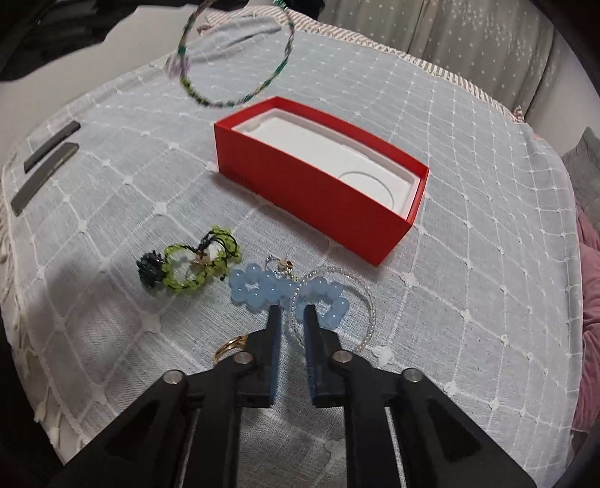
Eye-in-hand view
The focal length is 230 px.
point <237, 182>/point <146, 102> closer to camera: Point <237, 182>.
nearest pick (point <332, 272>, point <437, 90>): Point <332, 272>.
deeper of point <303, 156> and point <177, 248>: Point <303, 156>.
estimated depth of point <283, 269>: 17 centimetres.
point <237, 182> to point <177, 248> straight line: 9 centimetres.
